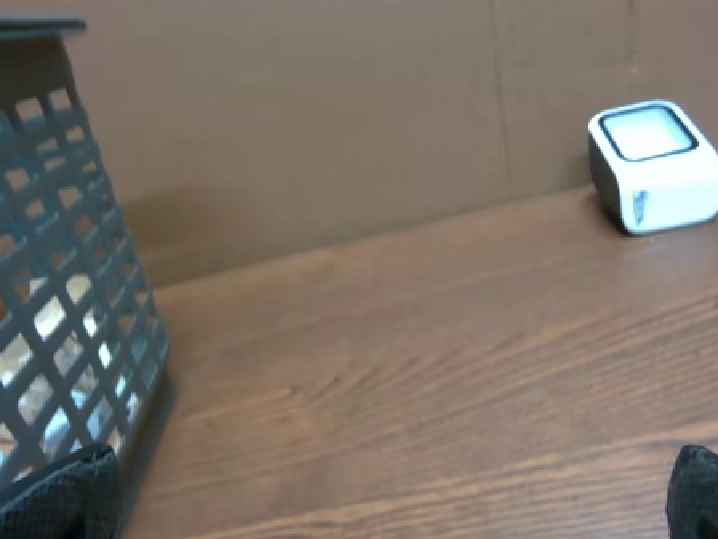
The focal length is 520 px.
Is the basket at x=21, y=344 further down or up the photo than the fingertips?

In the photo, the basket at x=21, y=344 appears further up.

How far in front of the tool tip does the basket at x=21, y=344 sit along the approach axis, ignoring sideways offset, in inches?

Around 6.0 in forward.

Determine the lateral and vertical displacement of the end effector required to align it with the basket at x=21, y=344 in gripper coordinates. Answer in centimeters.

Go 18.7 cm to the left and 6.8 cm down.

